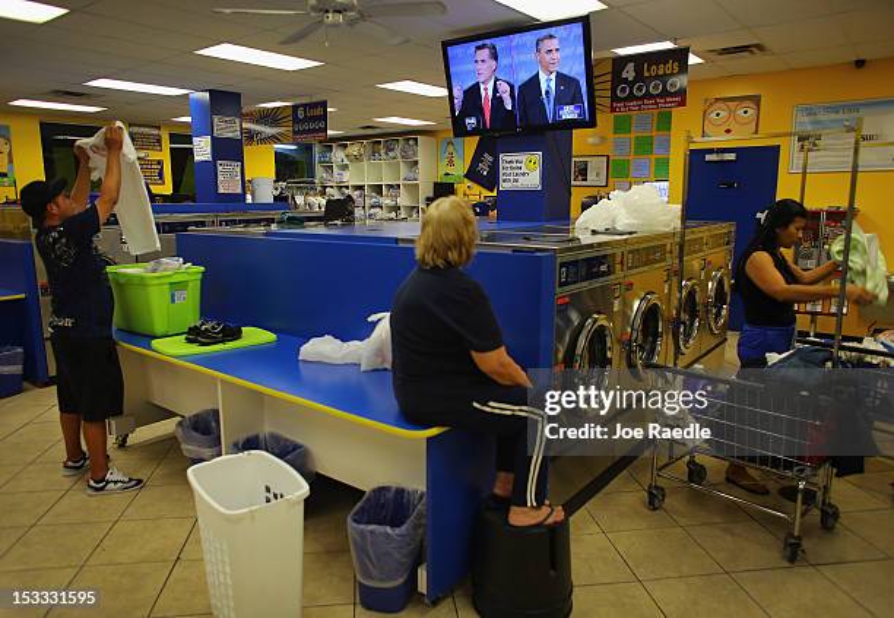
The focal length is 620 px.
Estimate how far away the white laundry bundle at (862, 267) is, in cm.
271.9
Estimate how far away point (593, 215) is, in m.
3.811
